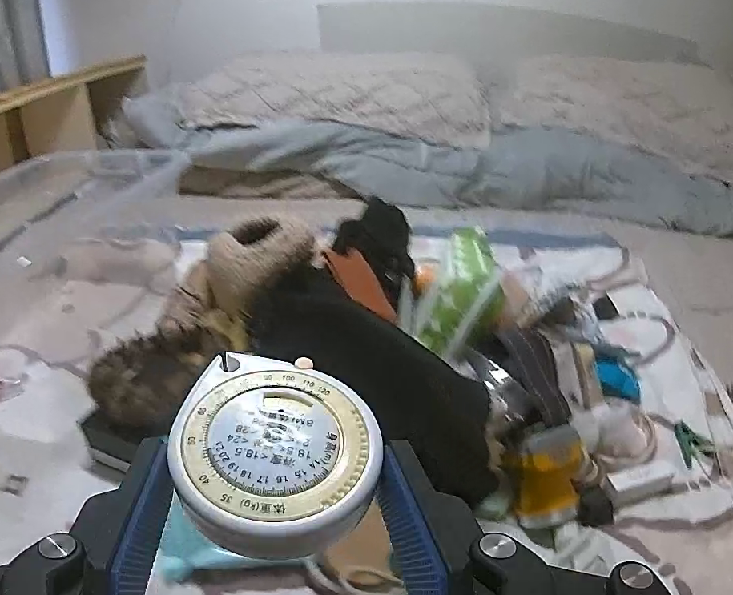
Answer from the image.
What is the distance between the camera and the round BMI tape measure at [275, 464] (m)?
Answer:
0.105 m.
Estimate how far from the lens the point at [509, 30] is. Give it in m.
Answer:
1.212 m.
Given 1 m, is the point at [683, 271] nearer the camera than that? True or false?
Answer:
True.
